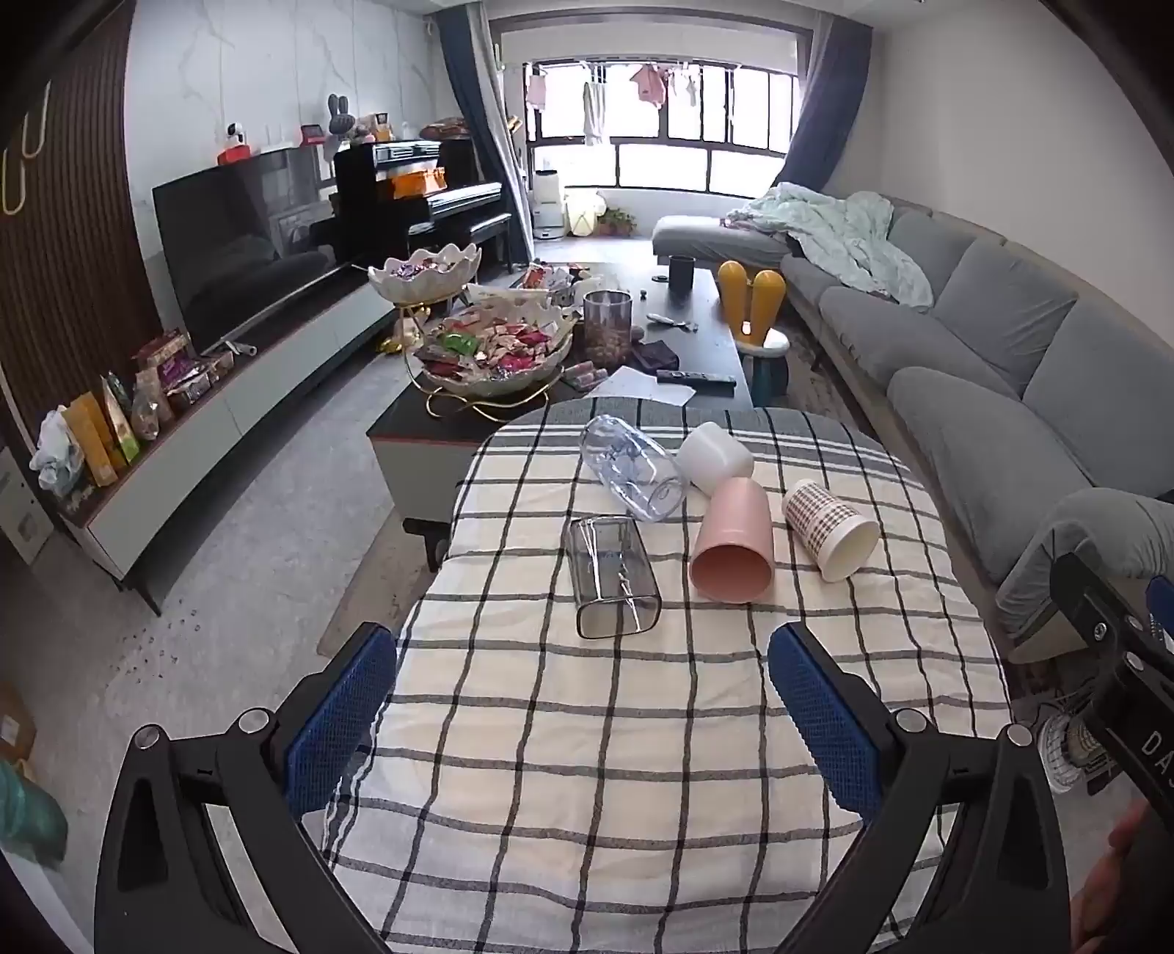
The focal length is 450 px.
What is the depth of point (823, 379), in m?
1.72
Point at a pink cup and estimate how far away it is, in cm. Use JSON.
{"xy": [731, 551], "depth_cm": 37.5}
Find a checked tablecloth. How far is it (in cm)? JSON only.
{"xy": [587, 734], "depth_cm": 30.0}
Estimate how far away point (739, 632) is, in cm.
35.9
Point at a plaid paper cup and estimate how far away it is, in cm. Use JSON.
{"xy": [829, 529], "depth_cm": 36.6}
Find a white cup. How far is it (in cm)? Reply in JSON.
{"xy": [715, 456], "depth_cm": 44.6}
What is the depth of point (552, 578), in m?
0.41
